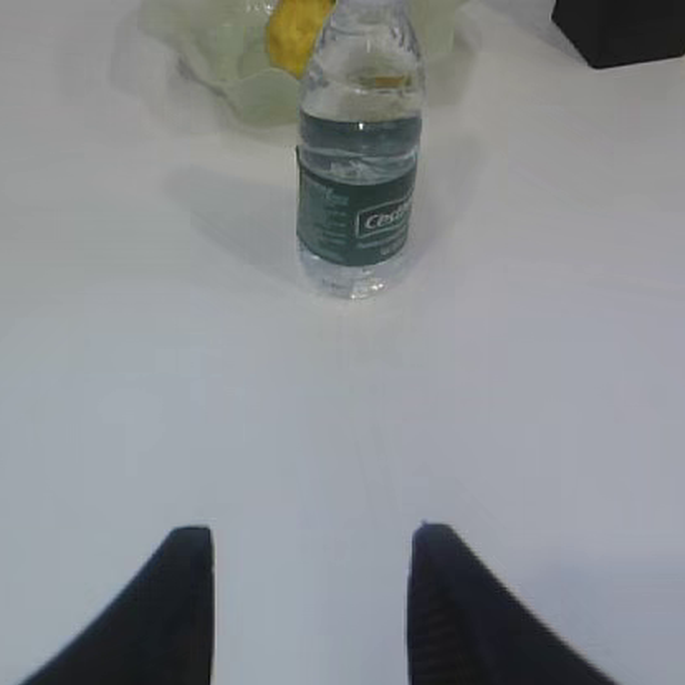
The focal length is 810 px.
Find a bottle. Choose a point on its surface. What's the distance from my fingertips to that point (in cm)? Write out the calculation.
Where the fingertips would meet: pixel (312, 583), depth ~ 12.0 cm
Bottle: pixel (364, 78), depth ~ 35.1 cm
Ahead = object depth - fingertip depth = 35.1 - 12.0 = 23.1 cm
Right of the fingertips ~ 2.7 cm
Down from the fingertips ~ -15.6 cm
Distance = sqrt(ahead**2 + right**2 + down**2) = sqrt(23.1**2 + 2.7**2 + (-15.6)**2) = 28.0 cm
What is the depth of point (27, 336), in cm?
43.5
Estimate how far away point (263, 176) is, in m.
0.512
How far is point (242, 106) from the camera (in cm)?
53.2
